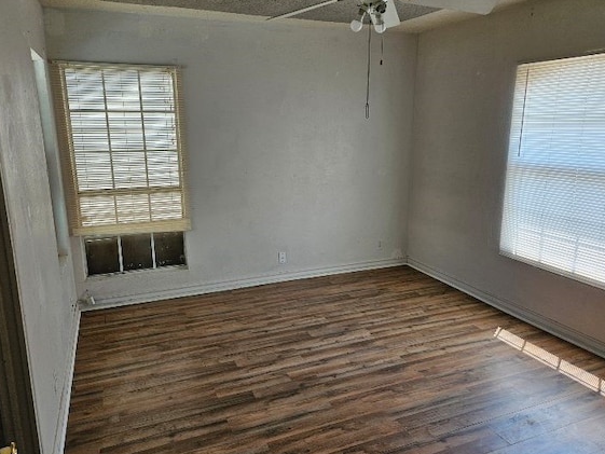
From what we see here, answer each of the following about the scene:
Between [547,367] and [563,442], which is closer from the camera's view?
[563,442]

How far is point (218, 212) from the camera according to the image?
4.25m

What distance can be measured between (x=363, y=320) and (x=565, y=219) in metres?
1.78

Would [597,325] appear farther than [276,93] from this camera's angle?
No

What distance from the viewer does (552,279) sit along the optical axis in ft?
11.3

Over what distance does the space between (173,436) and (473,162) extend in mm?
3406

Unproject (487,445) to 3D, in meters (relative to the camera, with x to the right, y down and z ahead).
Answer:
(0.97, 1.15, 2.26)

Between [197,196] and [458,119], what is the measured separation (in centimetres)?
267

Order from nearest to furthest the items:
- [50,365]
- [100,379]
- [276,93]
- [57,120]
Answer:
[50,365] → [100,379] → [57,120] → [276,93]

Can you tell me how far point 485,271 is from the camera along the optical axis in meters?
4.09

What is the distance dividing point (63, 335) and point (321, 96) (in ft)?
10.3

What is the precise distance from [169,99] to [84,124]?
0.74m

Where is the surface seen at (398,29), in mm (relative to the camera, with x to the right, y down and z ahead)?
(1007, -2072, 4459)

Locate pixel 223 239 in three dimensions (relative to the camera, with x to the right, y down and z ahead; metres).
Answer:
(-0.80, 0.13, 4.34)

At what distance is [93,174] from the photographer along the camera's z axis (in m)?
3.72

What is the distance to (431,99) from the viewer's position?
4581mm

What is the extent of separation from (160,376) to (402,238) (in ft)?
10.8

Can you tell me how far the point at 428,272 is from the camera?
16.1 ft

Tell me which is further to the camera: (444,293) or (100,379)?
(444,293)

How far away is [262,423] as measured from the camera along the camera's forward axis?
245 cm

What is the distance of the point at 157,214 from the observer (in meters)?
3.99

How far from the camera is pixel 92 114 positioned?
142 inches

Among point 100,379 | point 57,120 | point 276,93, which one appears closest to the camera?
point 100,379
